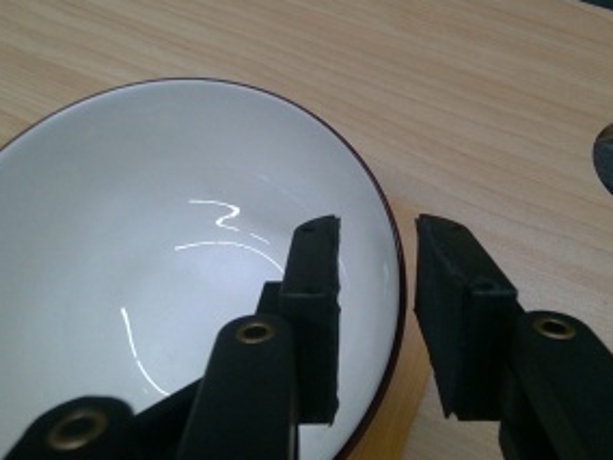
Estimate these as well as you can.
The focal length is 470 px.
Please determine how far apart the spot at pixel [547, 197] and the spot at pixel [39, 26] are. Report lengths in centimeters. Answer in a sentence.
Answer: It's about 24.9 cm.
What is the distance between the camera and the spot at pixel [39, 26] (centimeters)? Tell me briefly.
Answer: Estimated at 23.5 cm.
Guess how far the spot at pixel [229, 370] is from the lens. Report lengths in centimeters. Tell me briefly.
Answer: Approximately 6.2 cm.
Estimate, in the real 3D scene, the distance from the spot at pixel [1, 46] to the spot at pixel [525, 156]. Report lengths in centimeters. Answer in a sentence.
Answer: It comes to 24.8 cm.
